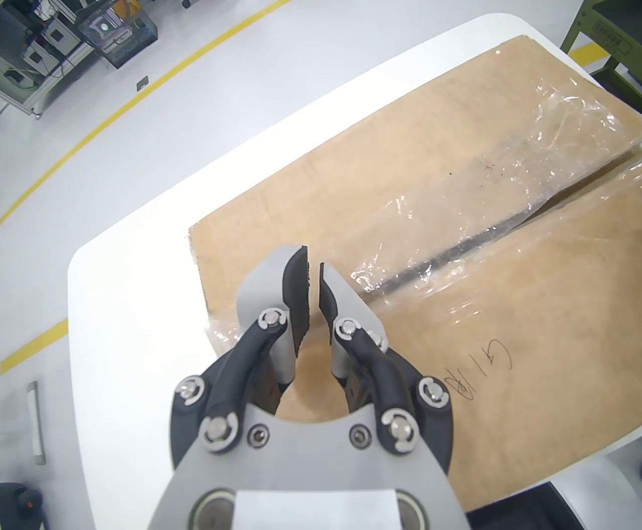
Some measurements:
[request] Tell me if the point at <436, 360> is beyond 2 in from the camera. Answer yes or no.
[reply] Yes.
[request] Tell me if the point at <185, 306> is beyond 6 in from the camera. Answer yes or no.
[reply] Yes.
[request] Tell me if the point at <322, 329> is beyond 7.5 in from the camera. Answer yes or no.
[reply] No.
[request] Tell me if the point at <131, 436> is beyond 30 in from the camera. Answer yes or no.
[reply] No.
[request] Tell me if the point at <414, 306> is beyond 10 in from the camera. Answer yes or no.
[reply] No.
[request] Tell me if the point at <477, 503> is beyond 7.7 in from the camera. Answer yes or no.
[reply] No.
